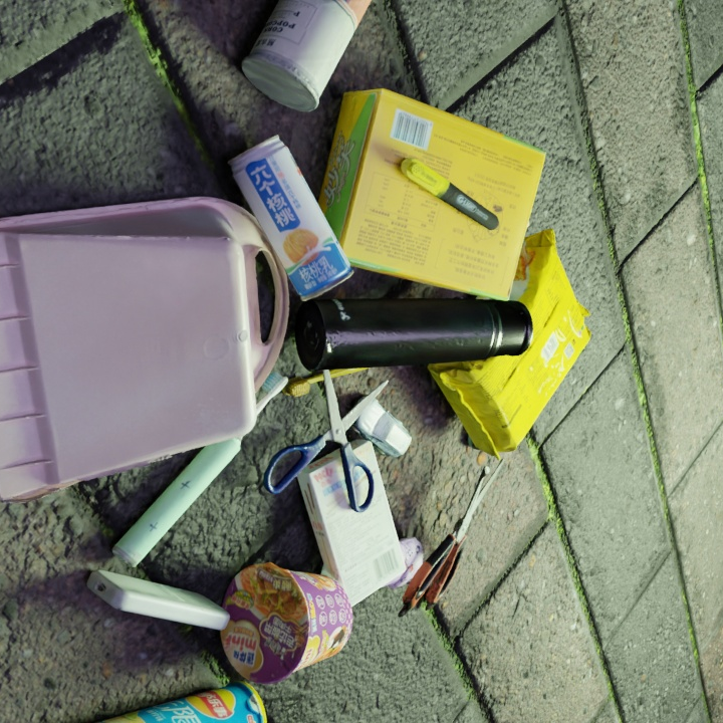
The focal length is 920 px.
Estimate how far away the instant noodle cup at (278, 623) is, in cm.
91.5
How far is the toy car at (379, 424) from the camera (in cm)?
98.7
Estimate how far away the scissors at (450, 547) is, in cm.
109.2
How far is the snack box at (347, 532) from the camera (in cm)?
96.8
